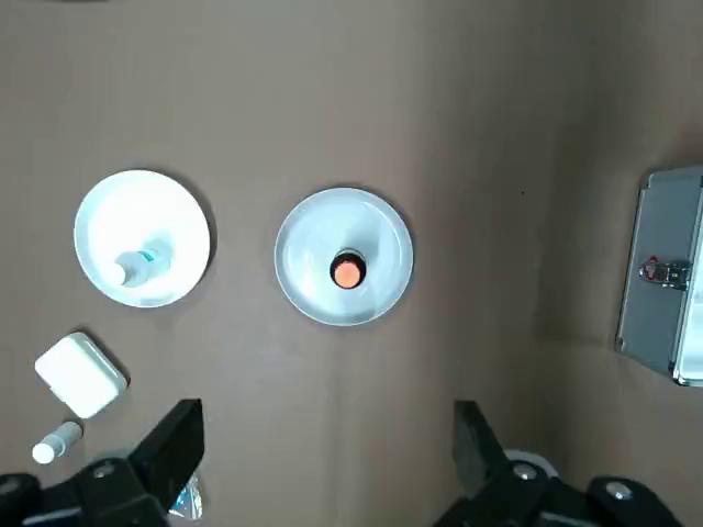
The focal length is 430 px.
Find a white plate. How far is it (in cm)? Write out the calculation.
Location: (335, 220)
Opposite edges: (275, 256), (412, 256)
Apparent size = 412 - 275 = 137 px
True size ≈ 18.4 cm
Distance from the camera = focal length · true size / apparent size = 430 · 18.4 / 137 = 57.8 cm
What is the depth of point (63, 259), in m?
0.59
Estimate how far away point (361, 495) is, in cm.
63.2
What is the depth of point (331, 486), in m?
0.63
